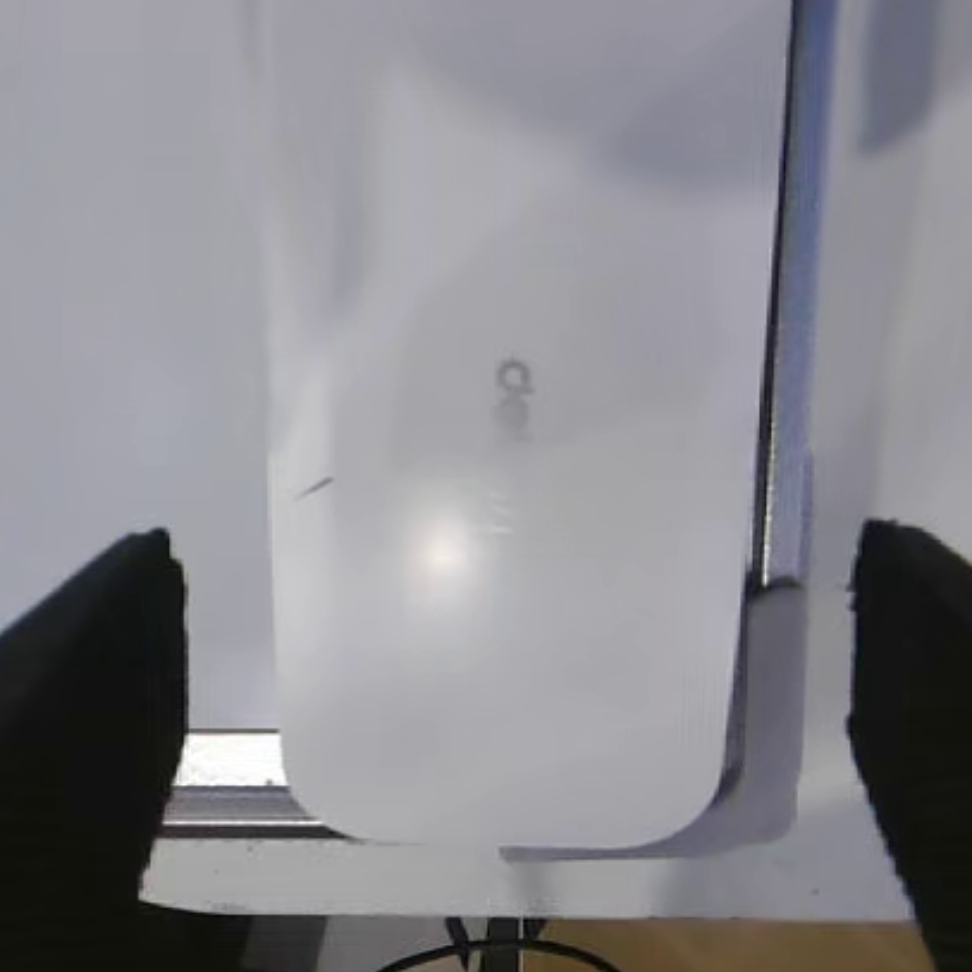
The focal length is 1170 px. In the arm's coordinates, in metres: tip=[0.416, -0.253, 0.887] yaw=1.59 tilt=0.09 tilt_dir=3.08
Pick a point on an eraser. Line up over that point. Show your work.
Eraser: pixel (517, 340)
Going straight down, the gripper lands at: (510, 500)
Gap right in the image ≈ 0.000 m
Gap up in the image ≈ 0.021 m
Image right, in the arm's axes = (cos(yaw), sin(yaw)) = (cos(1.59), sin(1.59)) = (-0.019, 1.000)
Image up, in the arm's axes = (-sin(yaw), cos(yaw)) = (-1.000, -0.019)
Move = gap right × image right + gap up × image up = 0.000 × (-0.019, 1.000) + 0.021 × (-1.000, -0.019) = (-0.021, 0.000) m
Goal = tip + move = (0.416, -0.253) + (-0.021, 0.000) = (0.395, -0.253) m
Distance to move = √((-0.021)² + 0.000²) = 0.021 m
Lined up to begin with (within 0.02 m)? 0.021 ≥ 0.02, so no
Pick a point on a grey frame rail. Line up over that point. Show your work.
Grey frame rail: pixel (806, 187)
Going straight down, the gripper lands at: (510, 500)
Gap right in the image ≈ 0.044 m
Gap up in the image ≈ 0.032 m
Image right, in the arm's axes = (cos(yaw), sin(yaw)) = (cos(1.59), sin(1.59)) = (-0.019, 1.000)
Image up, in the arm's axes = (-sin(yaw), cos(yaw)) = (-1.000, -0.019)
Move = gap right × image right + gap up × image up = 0.044 × (-0.019, 1.000) + 0.032 × (-1.000, -0.019) = (-0.033, 0.043) m
Goal = tip + move = (0.416, -0.253) + (-0.033, 0.043) = (0.383, -0.210) m
Distance to move = √((-0.033)² + 0.043²) = 0.054 m
Lined up to begin with (within 0.02 m)? 0.054 ≥ 0.02, so no
